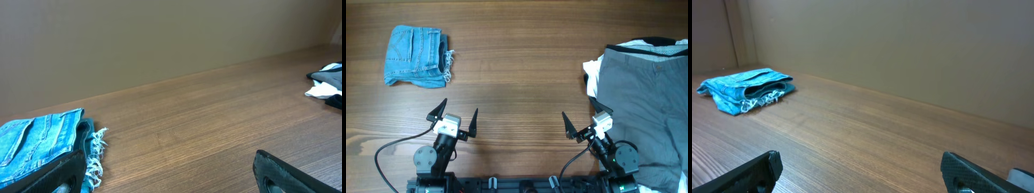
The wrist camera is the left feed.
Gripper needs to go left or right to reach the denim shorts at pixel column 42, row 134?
left
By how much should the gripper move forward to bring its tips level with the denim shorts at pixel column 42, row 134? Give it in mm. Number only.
205
